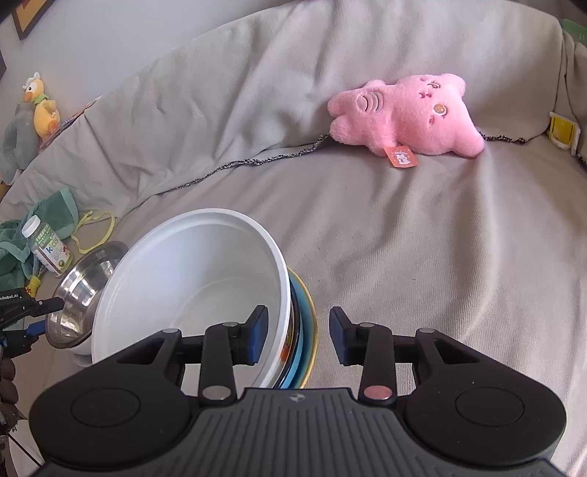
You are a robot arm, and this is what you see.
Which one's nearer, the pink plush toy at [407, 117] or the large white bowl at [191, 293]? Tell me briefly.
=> The large white bowl is in front.
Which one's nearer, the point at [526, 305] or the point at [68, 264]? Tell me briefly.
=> The point at [526, 305] is in front.
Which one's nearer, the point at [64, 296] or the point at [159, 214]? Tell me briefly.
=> The point at [64, 296] is in front.
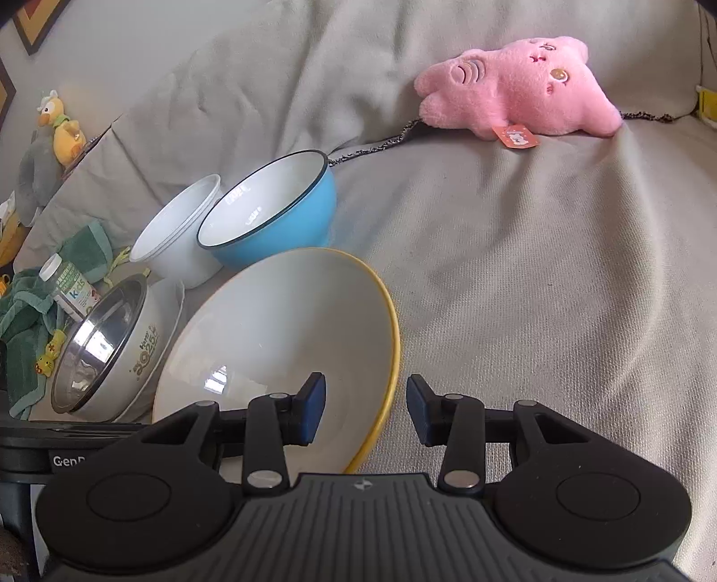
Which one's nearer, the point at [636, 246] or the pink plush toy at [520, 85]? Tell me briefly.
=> The point at [636, 246] is in front.
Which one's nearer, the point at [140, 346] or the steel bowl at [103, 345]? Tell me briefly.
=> The point at [140, 346] is in front.
